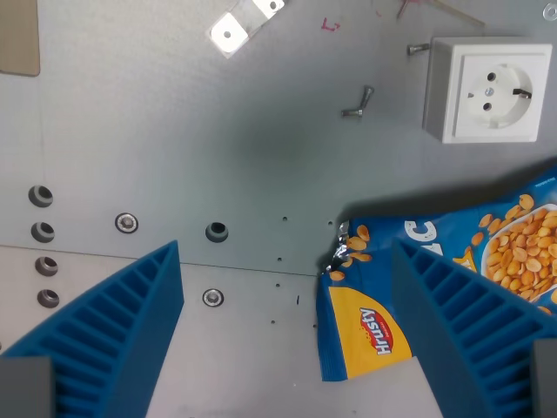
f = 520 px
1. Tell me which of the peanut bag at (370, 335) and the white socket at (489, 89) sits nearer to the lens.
white socket
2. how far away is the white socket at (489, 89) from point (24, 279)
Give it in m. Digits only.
0.456
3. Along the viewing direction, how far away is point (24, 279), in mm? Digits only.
522
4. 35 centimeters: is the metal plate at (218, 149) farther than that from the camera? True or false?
True
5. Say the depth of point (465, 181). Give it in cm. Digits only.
48.4
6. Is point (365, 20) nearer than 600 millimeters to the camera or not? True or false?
True
